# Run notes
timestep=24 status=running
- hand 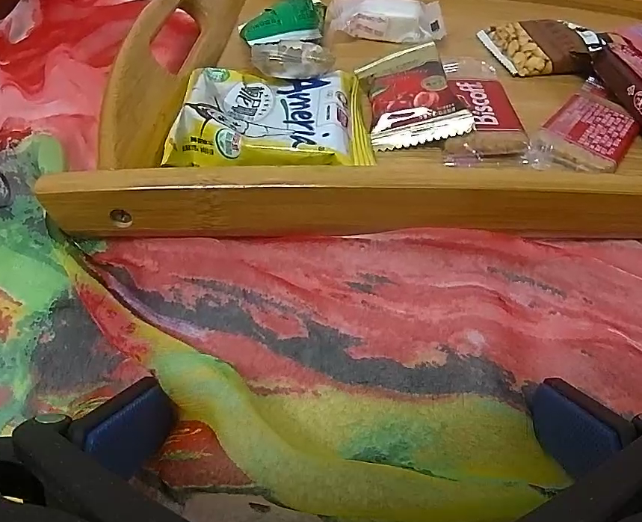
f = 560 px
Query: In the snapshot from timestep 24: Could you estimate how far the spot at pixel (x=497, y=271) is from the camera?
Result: 6.9 inches or so.
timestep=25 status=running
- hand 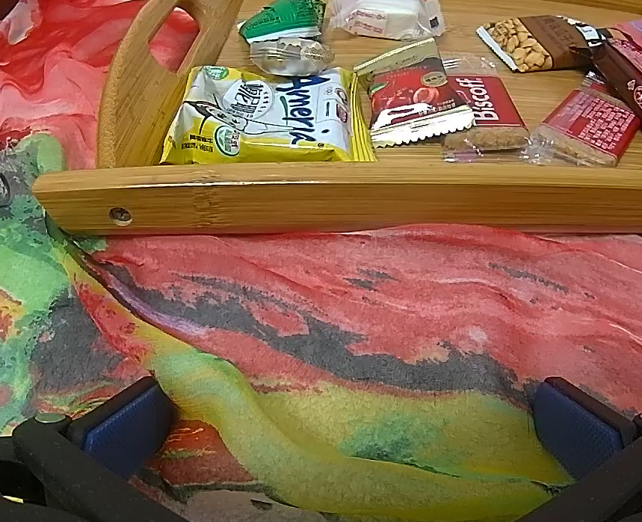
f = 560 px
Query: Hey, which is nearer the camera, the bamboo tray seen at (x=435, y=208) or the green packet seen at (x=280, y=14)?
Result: It looks like the bamboo tray is nearer.
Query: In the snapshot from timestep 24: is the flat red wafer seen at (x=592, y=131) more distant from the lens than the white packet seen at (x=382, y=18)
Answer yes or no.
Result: No.
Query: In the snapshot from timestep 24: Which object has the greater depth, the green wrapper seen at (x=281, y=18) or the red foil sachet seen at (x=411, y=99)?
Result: The green wrapper lies farther out.
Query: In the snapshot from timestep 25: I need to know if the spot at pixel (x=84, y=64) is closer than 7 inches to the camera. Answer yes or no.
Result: No.
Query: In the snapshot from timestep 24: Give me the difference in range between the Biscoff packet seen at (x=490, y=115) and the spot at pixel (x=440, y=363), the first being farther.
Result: Estimated 2.3 inches.
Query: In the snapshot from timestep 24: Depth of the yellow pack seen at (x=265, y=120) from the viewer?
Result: About 8.0 inches.
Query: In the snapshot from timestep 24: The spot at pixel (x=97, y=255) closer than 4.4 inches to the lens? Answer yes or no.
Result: No.
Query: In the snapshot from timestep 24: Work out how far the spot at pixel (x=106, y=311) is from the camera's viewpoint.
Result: Looks like 6.3 inches.
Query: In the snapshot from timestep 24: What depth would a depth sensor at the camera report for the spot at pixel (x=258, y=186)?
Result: 6.7 inches, roughly.
